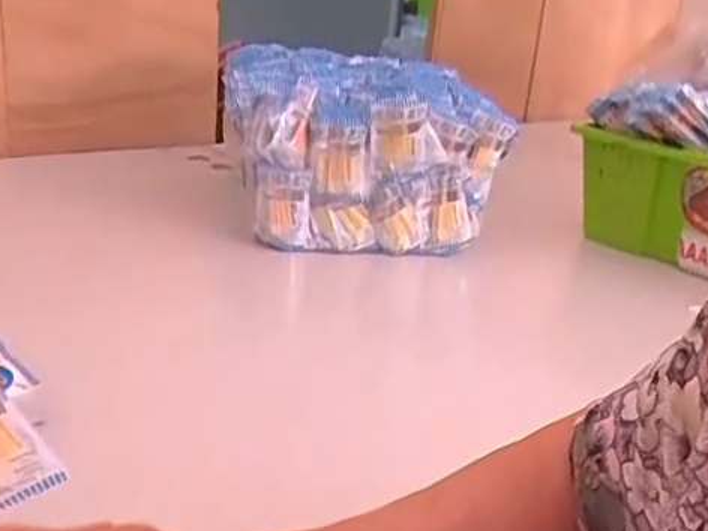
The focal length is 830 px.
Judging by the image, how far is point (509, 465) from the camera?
16.32 inches

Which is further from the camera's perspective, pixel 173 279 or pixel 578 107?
pixel 578 107

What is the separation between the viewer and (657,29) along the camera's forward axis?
2.284 meters

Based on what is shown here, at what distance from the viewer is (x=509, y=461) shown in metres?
0.417

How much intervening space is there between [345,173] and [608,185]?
0.365m

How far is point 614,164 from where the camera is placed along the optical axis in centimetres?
109.3

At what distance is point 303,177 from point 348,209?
69 mm

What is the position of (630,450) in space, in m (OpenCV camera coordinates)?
(0.117, 0.078, 0.349)

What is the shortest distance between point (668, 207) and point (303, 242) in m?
0.466

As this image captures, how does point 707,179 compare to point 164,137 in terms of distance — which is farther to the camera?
point 164,137

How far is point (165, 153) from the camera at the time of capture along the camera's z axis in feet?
4.900

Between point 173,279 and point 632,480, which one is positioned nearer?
point 632,480

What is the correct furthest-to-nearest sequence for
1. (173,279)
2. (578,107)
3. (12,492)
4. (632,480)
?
(578,107), (173,279), (12,492), (632,480)

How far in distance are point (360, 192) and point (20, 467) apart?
56.1 centimetres

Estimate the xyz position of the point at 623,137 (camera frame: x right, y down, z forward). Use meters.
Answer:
(0.350, -0.167, 1.079)

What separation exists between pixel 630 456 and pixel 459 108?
68.7 cm

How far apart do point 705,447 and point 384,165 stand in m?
0.734

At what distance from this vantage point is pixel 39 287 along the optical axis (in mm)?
1377

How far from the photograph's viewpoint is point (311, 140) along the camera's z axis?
0.975 meters

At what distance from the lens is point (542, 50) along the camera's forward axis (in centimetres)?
204.9

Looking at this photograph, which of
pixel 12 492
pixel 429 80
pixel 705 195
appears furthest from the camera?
pixel 429 80

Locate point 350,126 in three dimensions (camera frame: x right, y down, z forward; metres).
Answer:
(-0.004, -0.161, 0.969)

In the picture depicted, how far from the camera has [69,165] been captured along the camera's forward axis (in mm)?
1380
